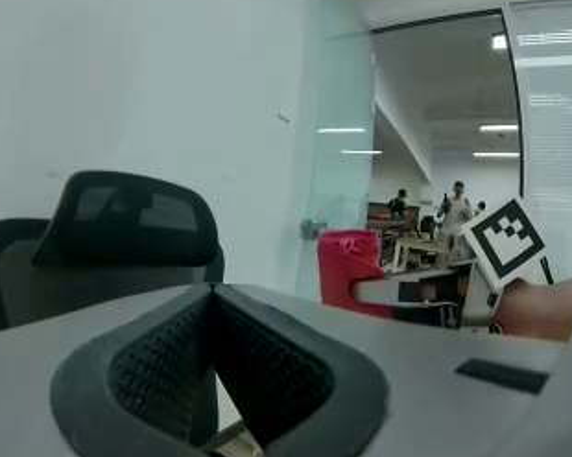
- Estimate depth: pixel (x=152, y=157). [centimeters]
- around 61.0 centimeters
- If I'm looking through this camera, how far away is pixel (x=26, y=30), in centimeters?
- around 28.5 centimeters
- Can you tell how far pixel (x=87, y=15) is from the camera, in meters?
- around 0.373 meters
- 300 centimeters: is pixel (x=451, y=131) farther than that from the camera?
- yes
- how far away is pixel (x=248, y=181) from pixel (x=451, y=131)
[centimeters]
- around 638.4 centimeters
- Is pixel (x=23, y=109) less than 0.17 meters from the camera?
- no
